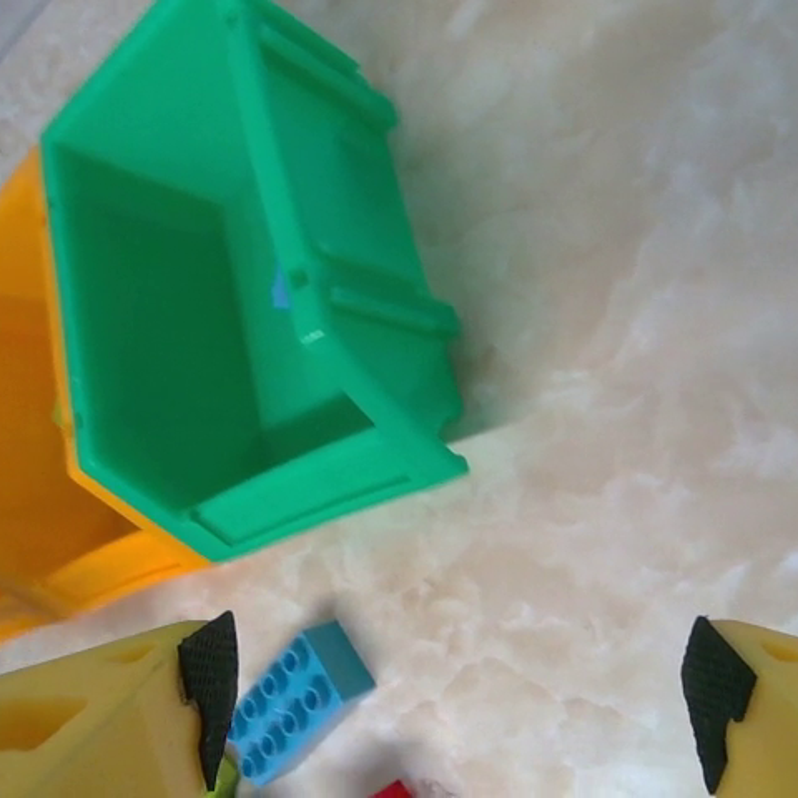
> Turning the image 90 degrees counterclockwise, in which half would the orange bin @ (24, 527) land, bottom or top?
bottom
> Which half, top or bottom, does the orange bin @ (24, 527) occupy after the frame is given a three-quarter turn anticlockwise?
top
